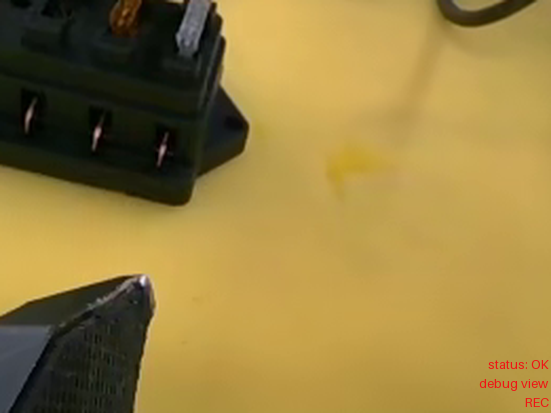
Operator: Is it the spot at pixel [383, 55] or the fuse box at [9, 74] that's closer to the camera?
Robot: The fuse box at [9, 74].
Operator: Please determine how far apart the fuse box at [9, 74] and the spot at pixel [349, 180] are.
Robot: 9.0cm.
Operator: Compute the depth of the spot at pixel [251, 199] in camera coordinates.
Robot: 21.5cm.
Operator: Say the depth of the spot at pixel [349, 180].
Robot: 22.9cm.
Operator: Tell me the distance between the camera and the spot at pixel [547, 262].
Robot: 22.3cm.
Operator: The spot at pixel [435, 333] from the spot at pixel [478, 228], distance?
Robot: 4.3cm.
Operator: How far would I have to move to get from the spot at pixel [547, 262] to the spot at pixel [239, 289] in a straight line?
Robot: 8.8cm.
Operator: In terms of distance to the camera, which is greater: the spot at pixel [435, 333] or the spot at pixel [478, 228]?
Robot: The spot at pixel [478, 228].
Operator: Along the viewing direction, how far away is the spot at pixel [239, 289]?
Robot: 19.3cm.
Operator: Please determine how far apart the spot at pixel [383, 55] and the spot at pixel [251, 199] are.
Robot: 8.9cm.
